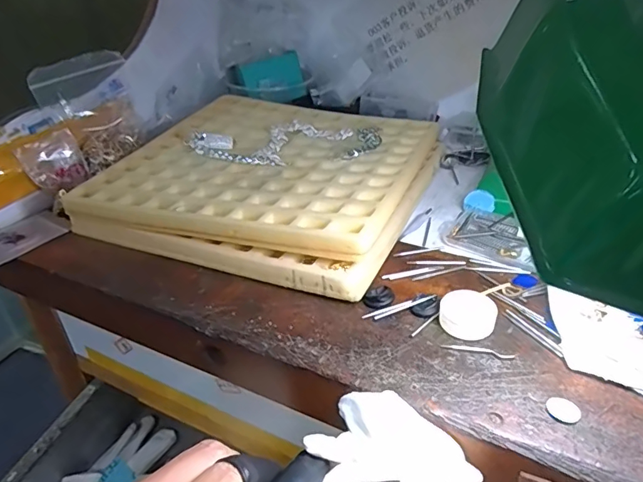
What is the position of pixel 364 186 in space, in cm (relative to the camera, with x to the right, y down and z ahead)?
(3.4, -4.2, 36.9)

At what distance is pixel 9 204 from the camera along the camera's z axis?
419mm

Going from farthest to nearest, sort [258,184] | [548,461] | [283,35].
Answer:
[283,35] > [258,184] > [548,461]

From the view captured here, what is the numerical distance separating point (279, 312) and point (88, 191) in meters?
0.21

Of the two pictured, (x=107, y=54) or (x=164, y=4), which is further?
(x=164, y=4)

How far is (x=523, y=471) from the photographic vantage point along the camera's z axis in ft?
0.73

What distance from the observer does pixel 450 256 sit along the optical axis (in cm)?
35.1

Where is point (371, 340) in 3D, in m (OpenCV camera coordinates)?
(0.030, 0.059, 0.279)

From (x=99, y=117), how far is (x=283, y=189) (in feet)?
0.67

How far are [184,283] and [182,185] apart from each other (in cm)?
9.8

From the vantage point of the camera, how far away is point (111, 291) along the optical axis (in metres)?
0.33

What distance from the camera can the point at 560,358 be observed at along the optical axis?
0.850 feet

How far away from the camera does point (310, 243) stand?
311mm

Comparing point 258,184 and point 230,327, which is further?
point 258,184

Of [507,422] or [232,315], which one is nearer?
[507,422]

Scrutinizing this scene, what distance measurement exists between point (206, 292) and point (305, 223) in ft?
0.27

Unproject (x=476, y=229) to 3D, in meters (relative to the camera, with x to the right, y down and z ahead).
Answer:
(0.123, -0.009, 0.375)

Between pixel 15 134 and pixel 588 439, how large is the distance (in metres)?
0.46

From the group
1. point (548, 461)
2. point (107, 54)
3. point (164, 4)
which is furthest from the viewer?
point (164, 4)

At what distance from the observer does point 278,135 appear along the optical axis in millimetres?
477

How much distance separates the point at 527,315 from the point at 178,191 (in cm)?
27.5

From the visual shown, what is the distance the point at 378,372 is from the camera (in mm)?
258

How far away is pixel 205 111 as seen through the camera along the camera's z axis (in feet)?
1.74
